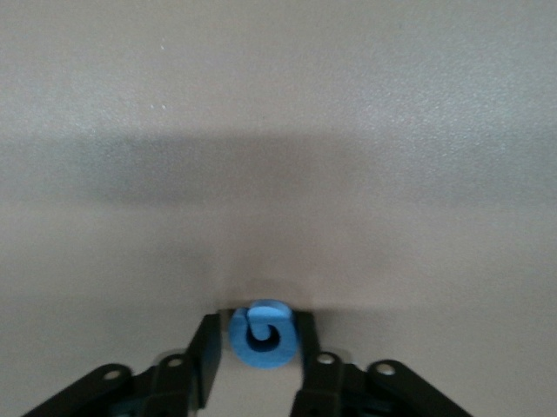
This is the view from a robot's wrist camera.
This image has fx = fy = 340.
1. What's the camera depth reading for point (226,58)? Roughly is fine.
~0.14 m
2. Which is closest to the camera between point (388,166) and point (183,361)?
point (183,361)
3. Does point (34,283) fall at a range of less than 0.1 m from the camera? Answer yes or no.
no
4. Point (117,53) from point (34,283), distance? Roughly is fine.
~0.12 m
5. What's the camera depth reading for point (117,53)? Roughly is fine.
~0.14 m
